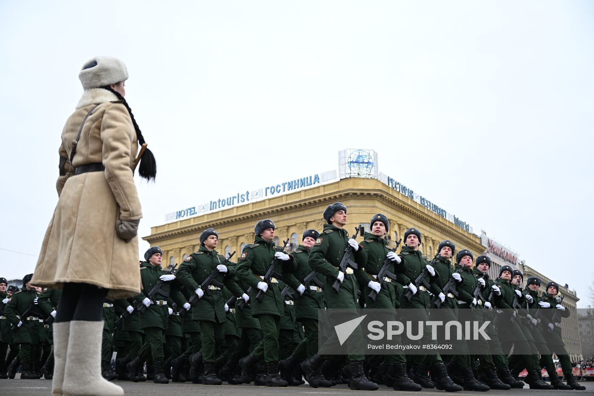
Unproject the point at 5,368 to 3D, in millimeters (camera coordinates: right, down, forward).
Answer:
(-6532, 3810, 14172)

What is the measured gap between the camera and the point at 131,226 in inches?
165

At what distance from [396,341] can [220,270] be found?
331 centimetres

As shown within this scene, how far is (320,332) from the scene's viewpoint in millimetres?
9008

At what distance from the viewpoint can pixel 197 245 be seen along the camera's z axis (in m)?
63.5

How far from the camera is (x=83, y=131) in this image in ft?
14.5

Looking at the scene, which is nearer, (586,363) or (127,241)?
(127,241)

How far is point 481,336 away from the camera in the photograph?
10047 mm

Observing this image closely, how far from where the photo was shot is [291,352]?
10578mm

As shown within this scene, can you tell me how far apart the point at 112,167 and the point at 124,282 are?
0.76 m

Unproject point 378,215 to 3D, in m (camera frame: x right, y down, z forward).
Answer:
(1.21, 0.26, 9.39)

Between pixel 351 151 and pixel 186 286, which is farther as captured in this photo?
pixel 351 151

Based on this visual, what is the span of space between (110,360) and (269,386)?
5.59 metres

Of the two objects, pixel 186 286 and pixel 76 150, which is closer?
pixel 76 150

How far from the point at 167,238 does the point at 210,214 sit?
753 centimetres

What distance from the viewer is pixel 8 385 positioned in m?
8.20

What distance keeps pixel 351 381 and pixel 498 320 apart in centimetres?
522

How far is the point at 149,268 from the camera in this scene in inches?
456

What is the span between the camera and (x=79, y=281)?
157 inches

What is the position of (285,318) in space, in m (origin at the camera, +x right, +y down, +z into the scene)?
(-0.18, 1.95, 10.20)

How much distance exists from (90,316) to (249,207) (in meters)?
56.6

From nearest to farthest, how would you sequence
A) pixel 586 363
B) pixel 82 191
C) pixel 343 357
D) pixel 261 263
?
1. pixel 82 191
2. pixel 343 357
3. pixel 261 263
4. pixel 586 363

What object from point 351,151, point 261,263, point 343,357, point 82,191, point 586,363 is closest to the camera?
point 82,191
